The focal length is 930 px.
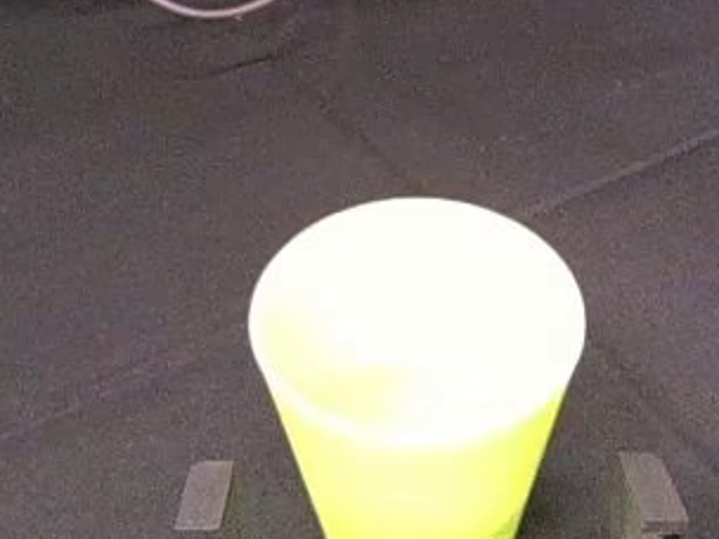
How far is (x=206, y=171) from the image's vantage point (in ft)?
1.141

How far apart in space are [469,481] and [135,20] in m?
0.331

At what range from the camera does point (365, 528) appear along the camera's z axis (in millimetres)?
190

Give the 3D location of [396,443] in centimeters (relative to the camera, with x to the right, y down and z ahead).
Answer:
(0.6, 2.9, 15.7)

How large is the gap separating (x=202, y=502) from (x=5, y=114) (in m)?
0.265

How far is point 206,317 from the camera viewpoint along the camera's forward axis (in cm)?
29.5

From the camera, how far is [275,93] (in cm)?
38.3

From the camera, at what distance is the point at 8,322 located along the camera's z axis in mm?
297

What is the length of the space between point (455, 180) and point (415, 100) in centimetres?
5.4

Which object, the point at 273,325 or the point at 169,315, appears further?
the point at 169,315

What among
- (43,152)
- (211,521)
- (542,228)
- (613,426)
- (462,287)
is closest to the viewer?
(211,521)

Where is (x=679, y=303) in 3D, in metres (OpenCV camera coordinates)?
(0.099, 0.010, 0.289)

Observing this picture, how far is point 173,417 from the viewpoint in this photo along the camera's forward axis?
0.268 meters

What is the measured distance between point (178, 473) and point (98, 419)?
0.032m

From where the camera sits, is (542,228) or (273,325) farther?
(542,228)

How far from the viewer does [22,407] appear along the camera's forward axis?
0.273 meters

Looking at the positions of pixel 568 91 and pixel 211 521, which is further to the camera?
pixel 568 91

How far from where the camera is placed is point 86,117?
377 millimetres

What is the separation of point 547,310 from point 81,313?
0.557 ft

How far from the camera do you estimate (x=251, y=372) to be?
278 millimetres

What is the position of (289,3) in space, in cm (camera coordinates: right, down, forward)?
(-3.4, -12.8, 43.8)

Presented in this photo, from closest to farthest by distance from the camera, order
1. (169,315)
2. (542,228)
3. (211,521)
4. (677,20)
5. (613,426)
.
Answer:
(211,521), (613,426), (169,315), (542,228), (677,20)

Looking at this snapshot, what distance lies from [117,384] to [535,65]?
0.724ft
